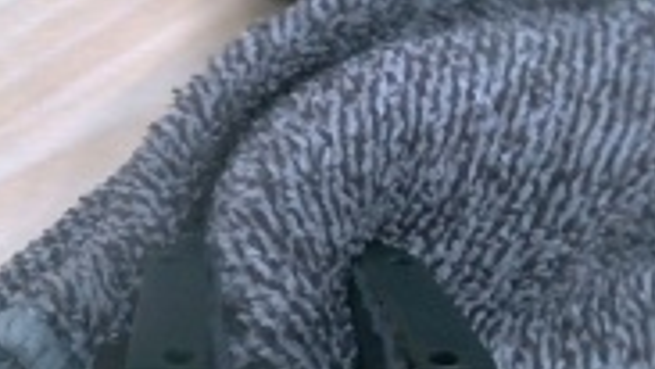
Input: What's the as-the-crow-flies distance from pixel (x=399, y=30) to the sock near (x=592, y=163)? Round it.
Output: About 3 centimetres.
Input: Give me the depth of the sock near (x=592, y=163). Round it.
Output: About 11 centimetres.
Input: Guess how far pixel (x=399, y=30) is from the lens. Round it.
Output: About 11 centimetres.
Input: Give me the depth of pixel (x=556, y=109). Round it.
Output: About 11 centimetres.
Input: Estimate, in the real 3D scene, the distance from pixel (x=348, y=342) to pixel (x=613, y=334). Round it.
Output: About 4 centimetres.
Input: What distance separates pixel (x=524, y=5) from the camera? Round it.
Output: About 12 centimetres.
